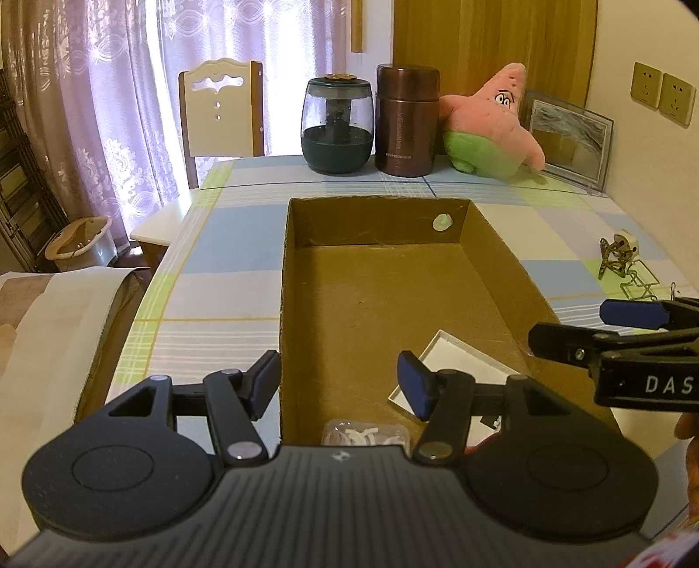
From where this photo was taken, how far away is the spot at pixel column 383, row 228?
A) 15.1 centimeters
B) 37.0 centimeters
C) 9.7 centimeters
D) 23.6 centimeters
B

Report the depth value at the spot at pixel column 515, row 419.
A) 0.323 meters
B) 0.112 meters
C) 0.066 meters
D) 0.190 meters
C

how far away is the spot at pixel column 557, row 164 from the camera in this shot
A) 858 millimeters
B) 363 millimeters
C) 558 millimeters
C

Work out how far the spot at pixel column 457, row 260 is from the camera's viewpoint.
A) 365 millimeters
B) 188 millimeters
A

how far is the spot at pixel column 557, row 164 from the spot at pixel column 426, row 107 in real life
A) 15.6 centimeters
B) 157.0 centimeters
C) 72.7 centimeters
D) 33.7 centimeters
D

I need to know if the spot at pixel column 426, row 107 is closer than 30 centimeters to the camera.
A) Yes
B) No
B

